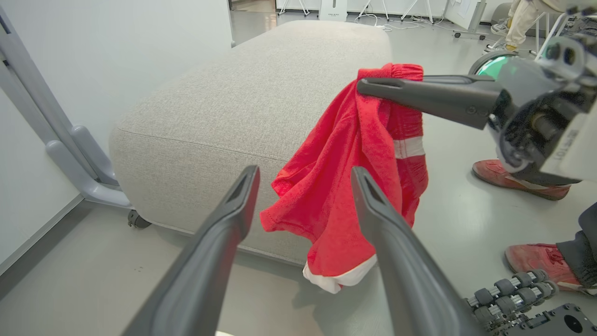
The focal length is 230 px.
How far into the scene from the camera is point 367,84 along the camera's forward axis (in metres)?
0.153

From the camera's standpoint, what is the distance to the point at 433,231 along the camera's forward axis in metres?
0.604

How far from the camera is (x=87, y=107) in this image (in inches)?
22.96

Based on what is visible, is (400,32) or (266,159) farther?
(400,32)

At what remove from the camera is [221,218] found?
0.243ft

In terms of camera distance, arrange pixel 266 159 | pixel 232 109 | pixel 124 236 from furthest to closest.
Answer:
pixel 124 236 > pixel 232 109 > pixel 266 159

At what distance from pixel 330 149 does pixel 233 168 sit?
0.692 ft

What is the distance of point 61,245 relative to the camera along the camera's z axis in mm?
555

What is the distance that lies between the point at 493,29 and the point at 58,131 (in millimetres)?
3126

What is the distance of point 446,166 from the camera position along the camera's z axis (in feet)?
2.625

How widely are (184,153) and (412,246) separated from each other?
362 mm

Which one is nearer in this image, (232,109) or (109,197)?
(232,109)

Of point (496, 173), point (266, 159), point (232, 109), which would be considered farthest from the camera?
point (496, 173)

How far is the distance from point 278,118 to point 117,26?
2.070 ft

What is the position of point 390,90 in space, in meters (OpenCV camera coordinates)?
(0.059, -0.046, 0.147)

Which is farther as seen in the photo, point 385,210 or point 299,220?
point 299,220

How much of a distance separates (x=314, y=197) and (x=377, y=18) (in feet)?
12.136

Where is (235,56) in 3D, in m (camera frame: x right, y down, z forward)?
(-0.157, -0.263, 0.570)

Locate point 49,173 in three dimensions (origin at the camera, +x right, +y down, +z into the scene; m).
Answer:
(-0.592, 0.029, 0.513)

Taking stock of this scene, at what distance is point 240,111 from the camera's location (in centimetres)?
38.2

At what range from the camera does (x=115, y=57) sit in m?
0.635

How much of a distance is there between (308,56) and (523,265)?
696 mm

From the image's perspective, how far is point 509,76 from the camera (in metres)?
0.136
